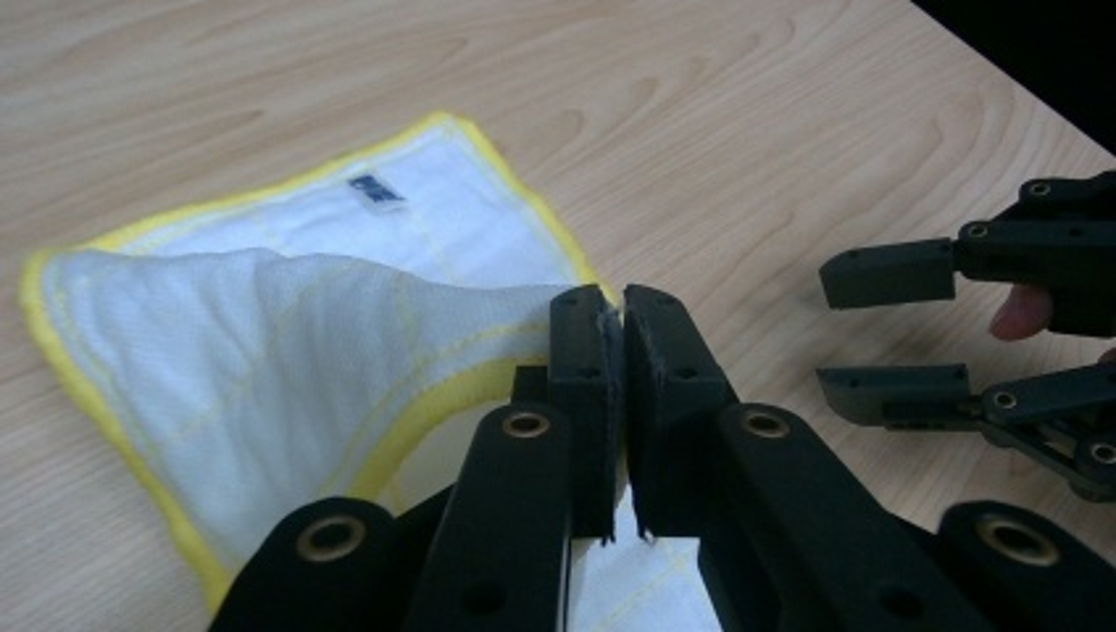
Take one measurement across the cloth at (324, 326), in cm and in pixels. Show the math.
Physical size ≈ 15.5 cm
Endpoints: (109, 439), (547, 209)
Size in the image = √((547 - 109)² + (439 - 209)²) = 495 px
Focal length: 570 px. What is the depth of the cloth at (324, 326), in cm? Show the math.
Depth = focal length · physical size / size in the image = 570 · 15.5 / 495 = 17.8 cm
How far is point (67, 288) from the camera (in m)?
0.162
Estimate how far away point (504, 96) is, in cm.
25.2
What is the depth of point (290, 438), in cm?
15.9
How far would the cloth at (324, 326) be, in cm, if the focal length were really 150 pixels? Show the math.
Depth = focal length · physical size / size in the image = 150 · 15.5 / 495 = 4.7 cm
